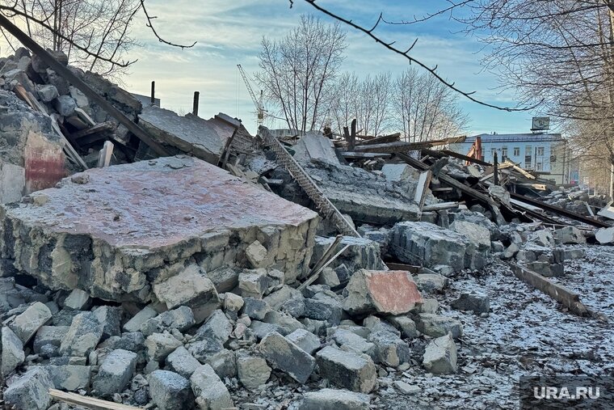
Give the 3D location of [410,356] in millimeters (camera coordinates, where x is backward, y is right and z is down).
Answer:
(-2922, 712, 1044)

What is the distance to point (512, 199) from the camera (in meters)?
11.7

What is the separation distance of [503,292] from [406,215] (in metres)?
2.68

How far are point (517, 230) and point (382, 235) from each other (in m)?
3.97

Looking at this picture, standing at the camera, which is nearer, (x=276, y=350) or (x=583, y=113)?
(x=276, y=350)

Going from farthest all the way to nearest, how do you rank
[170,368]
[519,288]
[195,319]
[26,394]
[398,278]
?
[519,288] > [398,278] > [195,319] > [170,368] > [26,394]

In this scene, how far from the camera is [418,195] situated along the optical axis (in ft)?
26.9

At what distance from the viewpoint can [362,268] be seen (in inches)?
182

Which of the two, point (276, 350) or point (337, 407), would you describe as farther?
point (276, 350)

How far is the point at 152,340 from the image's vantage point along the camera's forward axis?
99.0 inches

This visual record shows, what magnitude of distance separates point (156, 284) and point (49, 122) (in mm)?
3004

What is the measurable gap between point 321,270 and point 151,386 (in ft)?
7.13

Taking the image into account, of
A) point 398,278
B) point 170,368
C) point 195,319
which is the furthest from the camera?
point 398,278

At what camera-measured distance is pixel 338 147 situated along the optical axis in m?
10.7

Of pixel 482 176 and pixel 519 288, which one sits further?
pixel 482 176

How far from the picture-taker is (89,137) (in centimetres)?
602

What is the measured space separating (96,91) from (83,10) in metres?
7.47

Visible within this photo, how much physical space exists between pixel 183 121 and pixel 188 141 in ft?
2.10

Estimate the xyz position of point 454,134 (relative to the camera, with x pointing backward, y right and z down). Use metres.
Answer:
(-30.23, 10.55, -5.03)

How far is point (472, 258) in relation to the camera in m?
5.86

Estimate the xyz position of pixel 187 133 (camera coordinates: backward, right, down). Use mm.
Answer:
(-6281, -1771, -1056)

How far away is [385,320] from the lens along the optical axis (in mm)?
3420

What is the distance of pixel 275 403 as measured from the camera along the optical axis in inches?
91.0
